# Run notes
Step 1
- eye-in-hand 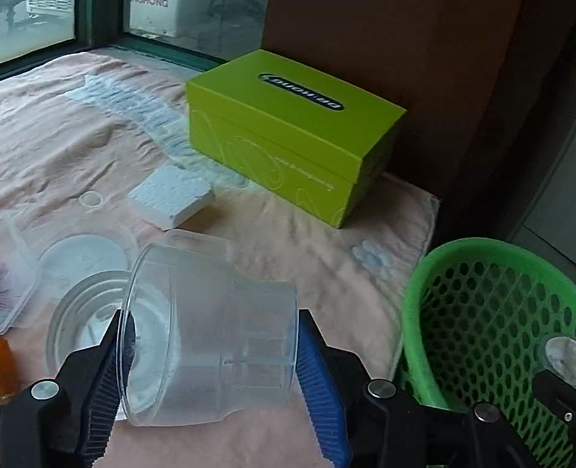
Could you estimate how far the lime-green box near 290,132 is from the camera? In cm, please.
33.8 cm
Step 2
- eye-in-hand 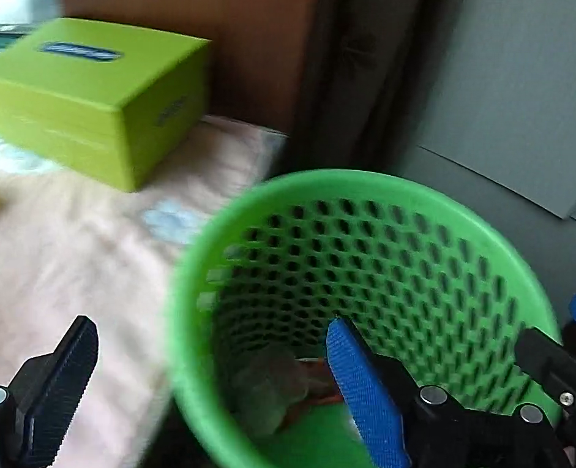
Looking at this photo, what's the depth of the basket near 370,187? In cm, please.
31.4 cm
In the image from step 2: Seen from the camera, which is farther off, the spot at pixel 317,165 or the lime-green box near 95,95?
the spot at pixel 317,165
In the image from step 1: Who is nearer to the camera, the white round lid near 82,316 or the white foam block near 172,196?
the white round lid
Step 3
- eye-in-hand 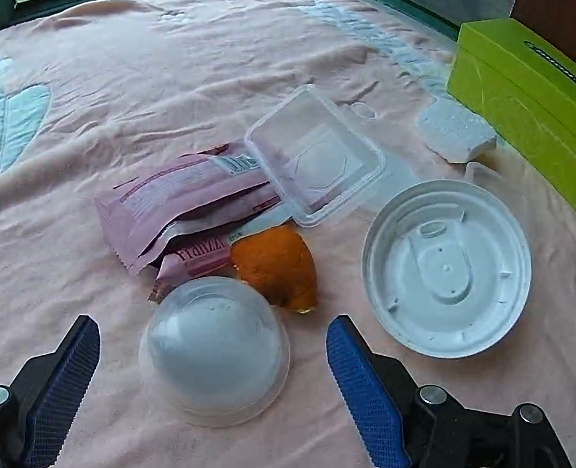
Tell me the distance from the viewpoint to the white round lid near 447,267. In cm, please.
19.3 cm
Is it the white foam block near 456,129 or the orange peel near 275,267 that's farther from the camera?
the white foam block
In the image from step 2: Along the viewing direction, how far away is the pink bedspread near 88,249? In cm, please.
24.6 cm
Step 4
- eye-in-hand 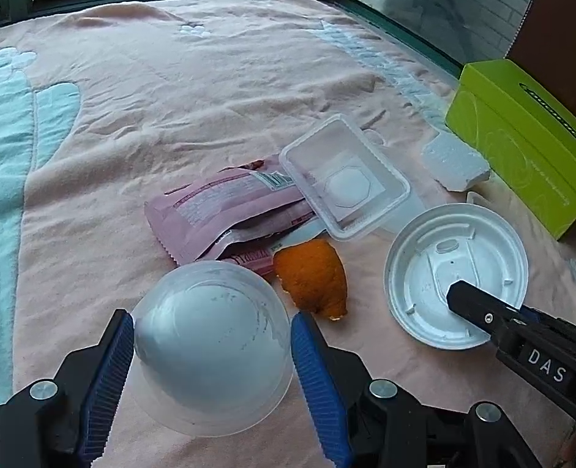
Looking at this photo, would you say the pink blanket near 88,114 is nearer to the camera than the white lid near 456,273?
no
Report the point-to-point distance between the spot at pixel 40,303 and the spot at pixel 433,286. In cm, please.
23.1 cm
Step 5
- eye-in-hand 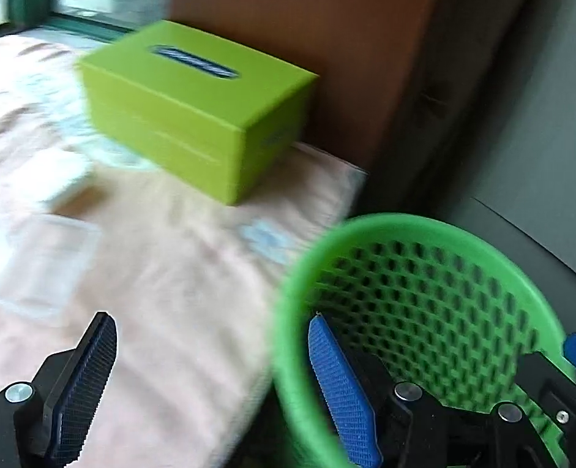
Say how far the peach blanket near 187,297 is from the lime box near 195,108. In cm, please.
14.9 cm
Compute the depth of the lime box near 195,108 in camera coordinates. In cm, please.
28.3 cm
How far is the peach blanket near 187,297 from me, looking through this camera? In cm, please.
26.2 cm
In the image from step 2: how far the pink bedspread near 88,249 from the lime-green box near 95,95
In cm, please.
11.5 cm
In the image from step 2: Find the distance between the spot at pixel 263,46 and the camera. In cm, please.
34.0 cm
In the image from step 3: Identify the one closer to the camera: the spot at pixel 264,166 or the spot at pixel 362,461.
the spot at pixel 362,461
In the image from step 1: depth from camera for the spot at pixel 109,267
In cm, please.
27.7 cm
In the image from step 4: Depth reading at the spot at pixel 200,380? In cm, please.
11.7 cm
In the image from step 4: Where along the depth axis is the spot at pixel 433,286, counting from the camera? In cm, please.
22.9 cm
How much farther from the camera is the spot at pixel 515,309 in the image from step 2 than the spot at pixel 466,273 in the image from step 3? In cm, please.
7.1 cm
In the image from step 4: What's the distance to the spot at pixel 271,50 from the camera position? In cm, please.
43.2 cm
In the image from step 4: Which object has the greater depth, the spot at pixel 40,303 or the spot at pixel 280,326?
the spot at pixel 40,303
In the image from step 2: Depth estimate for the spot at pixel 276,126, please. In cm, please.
40.1 cm
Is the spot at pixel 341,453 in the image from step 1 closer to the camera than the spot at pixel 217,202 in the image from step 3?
yes
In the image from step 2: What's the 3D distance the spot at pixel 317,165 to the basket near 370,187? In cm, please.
50.0 cm
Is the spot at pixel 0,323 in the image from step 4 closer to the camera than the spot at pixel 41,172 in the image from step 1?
yes
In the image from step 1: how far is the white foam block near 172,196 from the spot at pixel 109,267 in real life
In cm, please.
8.3 cm
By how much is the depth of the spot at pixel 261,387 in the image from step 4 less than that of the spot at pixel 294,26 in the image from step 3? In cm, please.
29.9 cm
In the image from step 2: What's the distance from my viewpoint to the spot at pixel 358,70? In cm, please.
63.4 cm
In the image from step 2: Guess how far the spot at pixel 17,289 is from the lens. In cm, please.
20.9 cm
